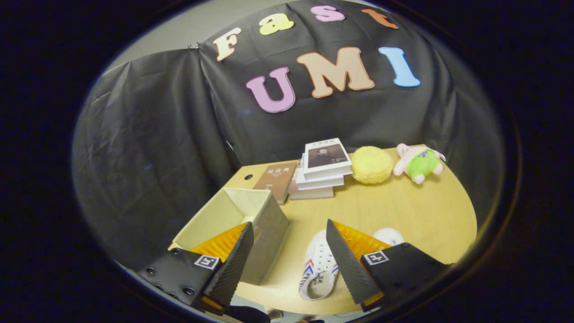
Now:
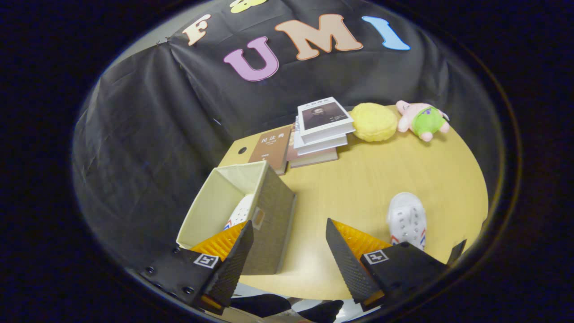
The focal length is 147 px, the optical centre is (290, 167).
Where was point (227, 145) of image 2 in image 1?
[234, 169]
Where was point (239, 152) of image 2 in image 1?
[245, 178]
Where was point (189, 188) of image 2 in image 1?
[190, 201]
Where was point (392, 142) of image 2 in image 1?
[386, 185]
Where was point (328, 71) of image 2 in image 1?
[339, 109]
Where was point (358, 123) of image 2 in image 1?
[356, 166]
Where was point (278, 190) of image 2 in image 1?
[276, 216]
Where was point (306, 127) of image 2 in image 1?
[309, 165]
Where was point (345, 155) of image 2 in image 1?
[340, 194]
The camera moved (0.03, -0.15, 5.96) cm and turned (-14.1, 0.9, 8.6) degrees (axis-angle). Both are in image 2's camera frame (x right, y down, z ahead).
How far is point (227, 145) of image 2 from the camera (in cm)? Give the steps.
Same point in image 1: (234, 169)
Lens distortion: small
With the camera's turn undone = (234, 169) rotated by (14.1, -0.9, -8.6) degrees = (228, 141)
Shift in y = 141 - 145 = -4 px, too small to triangulate
Estimated depth ≈ 105.0 cm
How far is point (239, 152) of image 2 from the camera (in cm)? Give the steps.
Same point in image 1: (245, 178)
Lens distortion: small
With the camera's turn undone = (245, 178) rotated by (14.1, -0.9, -8.6) degrees = (242, 149)
Shift in x = 242 - 239 = 3 px, too small to triangulate
Estimated depth ≈ 79.9 cm
